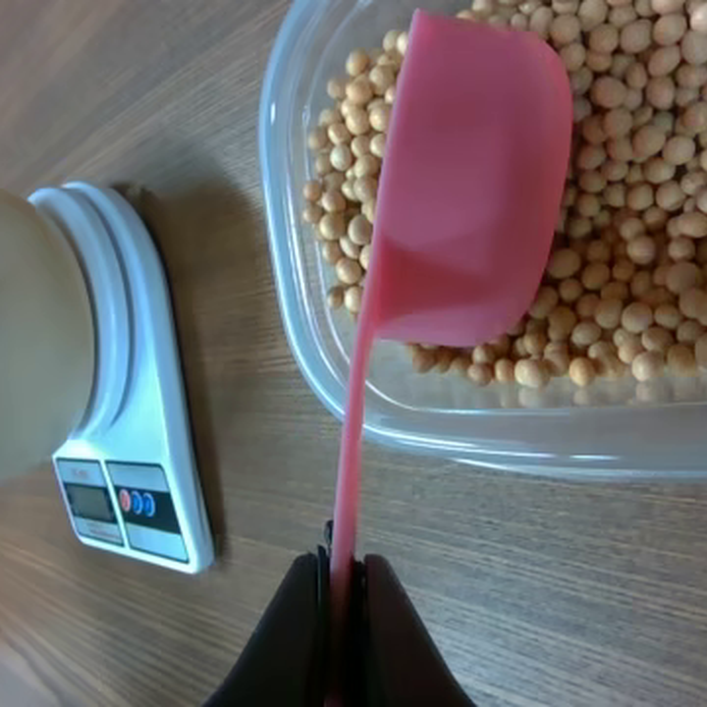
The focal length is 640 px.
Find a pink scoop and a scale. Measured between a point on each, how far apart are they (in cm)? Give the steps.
Pink scoop: at (478, 148), depth ≈ 11.9 cm
Scale: at (124, 462), depth ≈ 35.1 cm
Difference in the image plane ≈ 17.6 cm
Depth difference = 35.1 − 11.9 = 23.2 cm
Total distance = √(difference in the image plane² + depth difference²) = √(17.6² + 23.2²) = 29.1 cm
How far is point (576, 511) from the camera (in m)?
0.194
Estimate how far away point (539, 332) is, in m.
0.152
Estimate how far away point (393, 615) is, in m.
0.073
